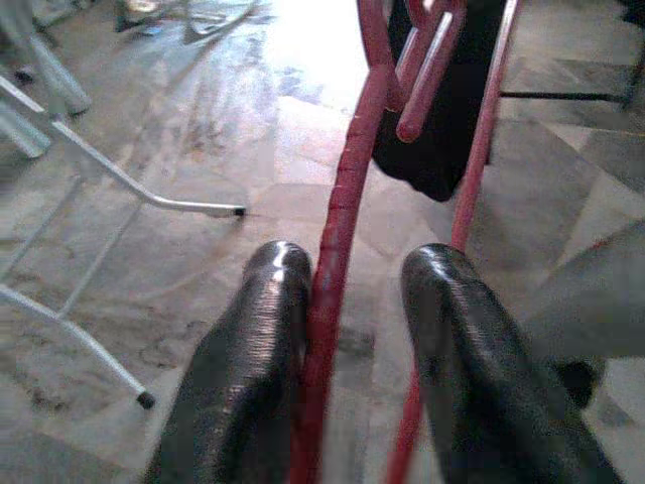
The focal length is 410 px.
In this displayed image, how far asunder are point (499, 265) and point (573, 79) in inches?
27.67

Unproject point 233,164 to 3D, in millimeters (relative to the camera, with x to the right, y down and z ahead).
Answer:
(-267, -210, 1167)

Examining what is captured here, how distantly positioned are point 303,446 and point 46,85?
3.010ft

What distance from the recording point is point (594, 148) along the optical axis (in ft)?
3.446

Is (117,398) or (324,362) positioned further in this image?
(117,398)

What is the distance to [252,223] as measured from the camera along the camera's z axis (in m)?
1.035

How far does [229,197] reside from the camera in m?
1.097

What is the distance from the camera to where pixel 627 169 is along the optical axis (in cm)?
99.9

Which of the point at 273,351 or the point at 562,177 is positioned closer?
the point at 273,351

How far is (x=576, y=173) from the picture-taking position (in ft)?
3.323

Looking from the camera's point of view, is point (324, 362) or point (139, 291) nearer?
point (324, 362)

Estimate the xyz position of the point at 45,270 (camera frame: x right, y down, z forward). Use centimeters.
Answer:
(-71.6, 8.3, 103.5)

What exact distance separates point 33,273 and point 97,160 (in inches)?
15.77

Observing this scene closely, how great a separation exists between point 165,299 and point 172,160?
1.533 feet

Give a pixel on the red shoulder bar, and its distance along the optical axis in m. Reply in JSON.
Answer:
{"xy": [338, 232], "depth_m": 0.096}

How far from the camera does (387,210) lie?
1.005 meters

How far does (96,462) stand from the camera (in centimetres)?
78.7

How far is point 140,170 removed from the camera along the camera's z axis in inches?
47.57
